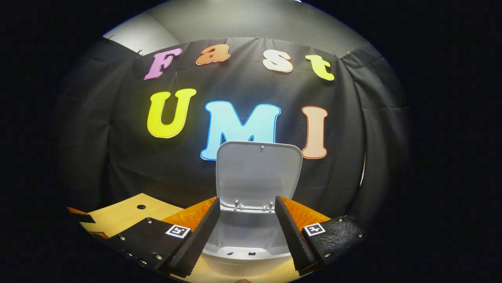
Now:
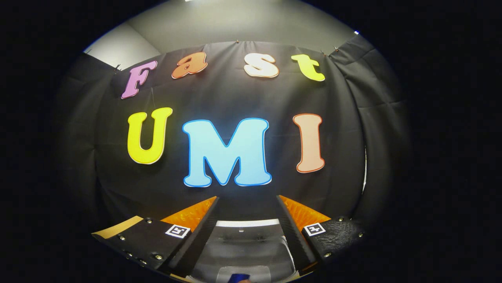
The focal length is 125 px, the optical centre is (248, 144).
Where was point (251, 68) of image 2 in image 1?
[269, 63]
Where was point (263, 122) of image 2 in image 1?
[276, 108]
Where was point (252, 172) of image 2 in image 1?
hidden
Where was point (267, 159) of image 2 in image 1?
[276, 140]
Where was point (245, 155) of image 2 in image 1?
[258, 135]
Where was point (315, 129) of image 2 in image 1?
[321, 120]
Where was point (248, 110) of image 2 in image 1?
[264, 97]
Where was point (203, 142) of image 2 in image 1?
[222, 120]
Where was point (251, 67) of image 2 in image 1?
[268, 61]
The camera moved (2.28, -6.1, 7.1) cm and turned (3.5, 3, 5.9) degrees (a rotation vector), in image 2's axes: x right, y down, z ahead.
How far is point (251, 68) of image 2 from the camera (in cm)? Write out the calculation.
Match in image 1: (269, 63)
Lens distortion: too large to triangulate
Depth by eye ~ 52.7 cm
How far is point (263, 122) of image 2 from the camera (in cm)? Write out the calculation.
Match in image 1: (276, 108)
Lens distortion: too large to triangulate
Depth by eye ~ 49.0 cm
